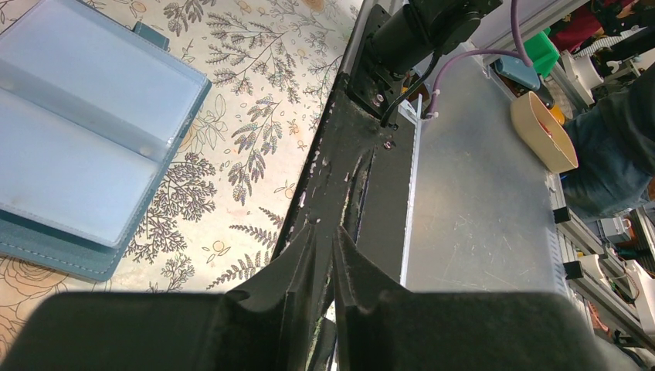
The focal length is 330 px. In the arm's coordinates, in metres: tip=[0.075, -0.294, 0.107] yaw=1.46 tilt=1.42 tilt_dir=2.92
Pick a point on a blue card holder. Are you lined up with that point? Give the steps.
Blue card holder: pixel (76, 131)
Spot straight below the gripper: (237, 275)
Gap right in the picture ≈ -0.108 m
Gap up in the picture ≈ 0.059 m
Picture right, in the arm's axes = (cos(yaw), sin(yaw)) = (cos(1.46), sin(1.46)) = (0.111, 0.994)
Picture up, in the arm's axes = (-sin(yaw), cos(yaw)) = (-0.994, 0.111)
Move = gap right · picture right + gap up · picture up = -0.108 · (0.111, 0.994) + 0.059 · (-0.994, 0.111) = (-0.071, -0.101) m
Target = tip + move = (0.075, -0.294) + (-0.071, -0.101) = (0.004, -0.395) m
Length of the move = √((-0.071)² + (-0.101)²) = 0.123 m
Lined up (within 0.02 m)? 0.123 ≥ 0.02, so no
